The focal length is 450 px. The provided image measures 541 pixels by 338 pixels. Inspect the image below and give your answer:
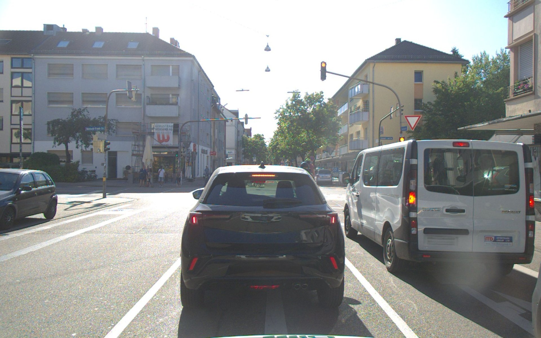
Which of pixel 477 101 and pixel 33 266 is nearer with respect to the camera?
pixel 33 266

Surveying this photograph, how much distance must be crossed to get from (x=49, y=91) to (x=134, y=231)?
41.5 metres

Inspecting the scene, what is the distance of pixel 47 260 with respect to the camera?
7634mm

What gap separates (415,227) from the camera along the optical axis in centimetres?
621

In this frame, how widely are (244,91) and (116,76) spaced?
43.2ft

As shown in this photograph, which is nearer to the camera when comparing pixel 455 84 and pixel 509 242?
pixel 509 242

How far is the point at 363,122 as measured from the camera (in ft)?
165

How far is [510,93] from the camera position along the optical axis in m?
15.6

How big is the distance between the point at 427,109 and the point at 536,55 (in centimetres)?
3418

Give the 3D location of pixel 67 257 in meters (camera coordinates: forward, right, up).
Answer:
(7.95, -3.62, -1.52)

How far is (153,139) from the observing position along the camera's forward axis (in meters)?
45.4

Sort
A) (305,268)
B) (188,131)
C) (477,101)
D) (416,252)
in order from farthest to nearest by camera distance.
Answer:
(188,131) > (477,101) > (416,252) > (305,268)

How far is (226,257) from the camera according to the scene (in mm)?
4404

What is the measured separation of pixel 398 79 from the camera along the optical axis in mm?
47223

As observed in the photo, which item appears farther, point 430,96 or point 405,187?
point 430,96

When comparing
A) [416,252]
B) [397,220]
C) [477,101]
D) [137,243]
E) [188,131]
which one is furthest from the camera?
[188,131]

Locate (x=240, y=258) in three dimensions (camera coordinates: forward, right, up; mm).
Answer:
(4465, -340, -866)

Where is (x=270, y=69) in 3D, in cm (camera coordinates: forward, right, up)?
(3371, -31, 684)

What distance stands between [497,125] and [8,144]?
46706 mm

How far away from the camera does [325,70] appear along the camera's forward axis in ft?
73.0

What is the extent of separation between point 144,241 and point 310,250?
5.96 meters

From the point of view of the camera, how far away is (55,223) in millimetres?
13012

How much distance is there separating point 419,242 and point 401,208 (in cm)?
62
